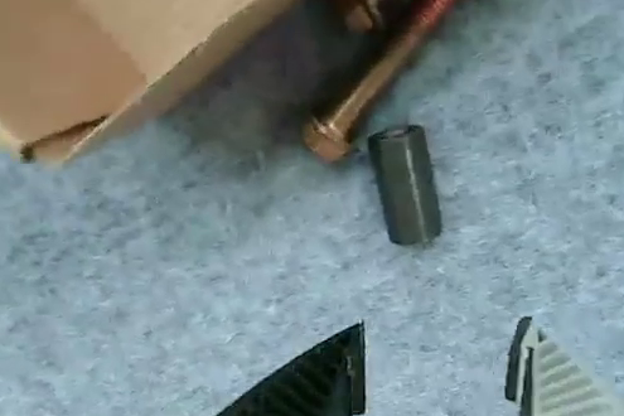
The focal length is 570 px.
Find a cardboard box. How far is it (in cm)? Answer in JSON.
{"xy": [105, 28], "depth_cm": 15.8}
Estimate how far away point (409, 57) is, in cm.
16.2
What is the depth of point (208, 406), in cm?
21.8
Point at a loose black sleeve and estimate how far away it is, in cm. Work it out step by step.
Pixel: (406, 184)
Edges: (393, 127), (417, 243)
Size in the image = sqrt((417 - 393)**2 + (243 - 127)**2) = 118 px
Physical size ~ 3.5 cm
Depth = focal length * physical size / size in the image = 570 * 3.5 / 118 = 16.9 cm
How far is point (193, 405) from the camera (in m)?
0.22
